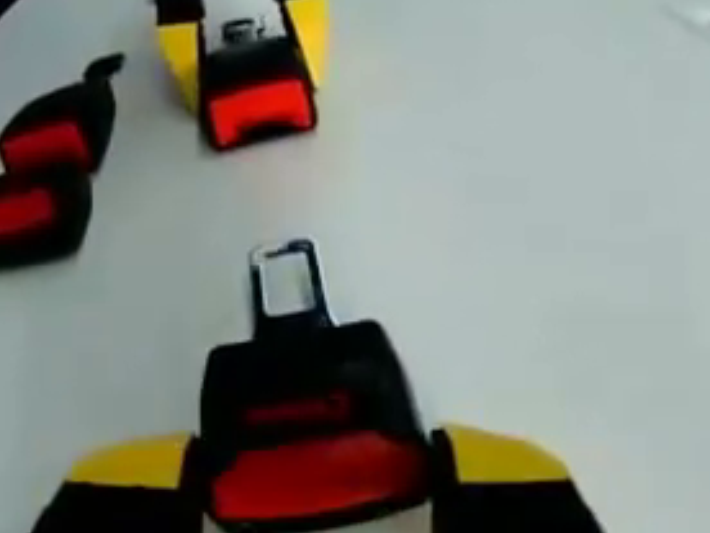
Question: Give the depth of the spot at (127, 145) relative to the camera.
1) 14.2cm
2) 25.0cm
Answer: 2

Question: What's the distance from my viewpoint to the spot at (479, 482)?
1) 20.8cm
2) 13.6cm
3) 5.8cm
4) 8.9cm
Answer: 4

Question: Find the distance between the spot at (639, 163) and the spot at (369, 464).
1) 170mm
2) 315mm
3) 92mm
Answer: 1

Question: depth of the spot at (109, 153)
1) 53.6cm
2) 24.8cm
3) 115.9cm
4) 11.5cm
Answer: 2

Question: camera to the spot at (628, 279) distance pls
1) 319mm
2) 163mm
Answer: 2

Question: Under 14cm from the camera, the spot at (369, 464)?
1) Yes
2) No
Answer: 1

